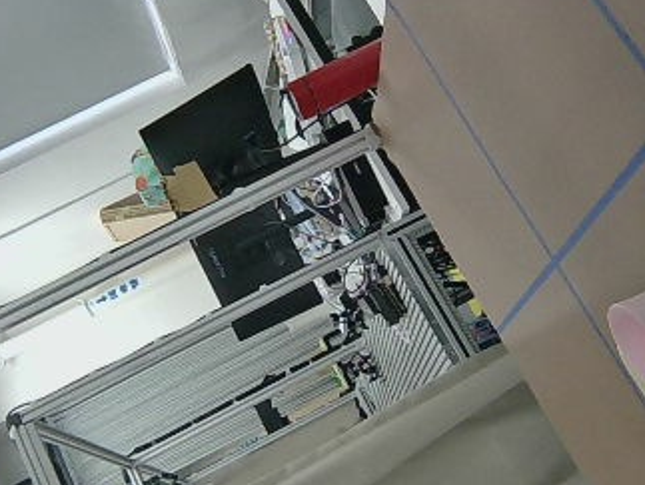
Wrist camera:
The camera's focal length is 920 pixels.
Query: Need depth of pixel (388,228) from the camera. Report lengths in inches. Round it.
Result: 83in
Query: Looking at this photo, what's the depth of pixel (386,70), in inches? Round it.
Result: 53in
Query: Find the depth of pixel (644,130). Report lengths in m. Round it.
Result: 0.75m
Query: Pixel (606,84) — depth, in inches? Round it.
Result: 30in
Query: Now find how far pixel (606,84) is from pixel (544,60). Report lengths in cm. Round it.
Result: 10cm
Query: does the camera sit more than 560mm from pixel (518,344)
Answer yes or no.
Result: yes
